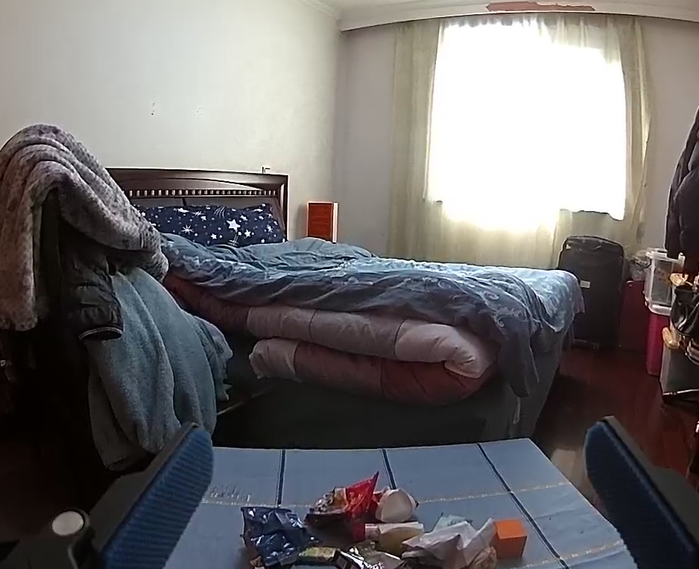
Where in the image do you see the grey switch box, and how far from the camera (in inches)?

I can't find the grey switch box in this picture.

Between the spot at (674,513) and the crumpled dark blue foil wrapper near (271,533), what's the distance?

roughly 18.0 in

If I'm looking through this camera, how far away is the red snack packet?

20.7 in or so.

